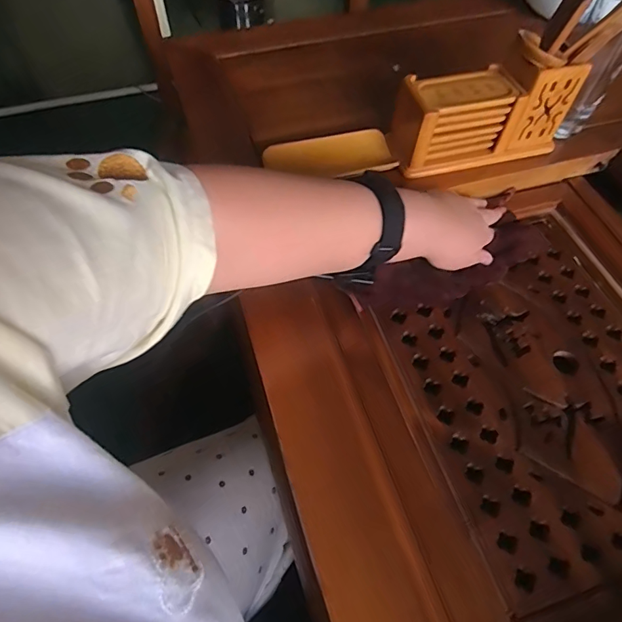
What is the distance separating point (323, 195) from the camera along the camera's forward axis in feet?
1.048

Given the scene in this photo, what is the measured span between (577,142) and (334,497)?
52.2 cm

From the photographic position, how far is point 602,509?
1.229 ft

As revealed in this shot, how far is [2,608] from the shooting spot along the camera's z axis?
141 millimetres

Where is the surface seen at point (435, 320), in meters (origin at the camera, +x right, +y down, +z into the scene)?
(0.130, 0.010, 0.468)

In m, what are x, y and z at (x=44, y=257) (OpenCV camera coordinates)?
(-0.111, -0.022, 0.186)

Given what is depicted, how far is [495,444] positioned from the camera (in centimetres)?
40.4

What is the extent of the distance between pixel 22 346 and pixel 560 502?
1.335ft

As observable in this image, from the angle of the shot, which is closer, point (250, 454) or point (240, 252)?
point (240, 252)

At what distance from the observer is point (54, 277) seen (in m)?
0.191

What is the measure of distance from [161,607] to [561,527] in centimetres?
32.2

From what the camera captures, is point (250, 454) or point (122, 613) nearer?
point (122, 613)

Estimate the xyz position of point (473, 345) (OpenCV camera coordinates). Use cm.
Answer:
(16.4, 3.5, 45.6)

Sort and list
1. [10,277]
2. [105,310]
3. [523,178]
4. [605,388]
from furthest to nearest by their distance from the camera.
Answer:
[523,178] > [605,388] > [105,310] > [10,277]

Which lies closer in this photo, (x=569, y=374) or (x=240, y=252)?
(x=240, y=252)

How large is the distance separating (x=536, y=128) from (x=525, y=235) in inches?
5.48

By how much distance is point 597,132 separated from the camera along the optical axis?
0.574 meters

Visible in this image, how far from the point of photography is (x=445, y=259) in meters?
0.431

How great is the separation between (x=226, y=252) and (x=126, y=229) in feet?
0.293

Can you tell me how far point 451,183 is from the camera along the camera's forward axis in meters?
0.537

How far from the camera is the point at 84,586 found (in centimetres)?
16.9

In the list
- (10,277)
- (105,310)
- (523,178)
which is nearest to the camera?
(10,277)

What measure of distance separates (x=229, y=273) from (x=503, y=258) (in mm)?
315
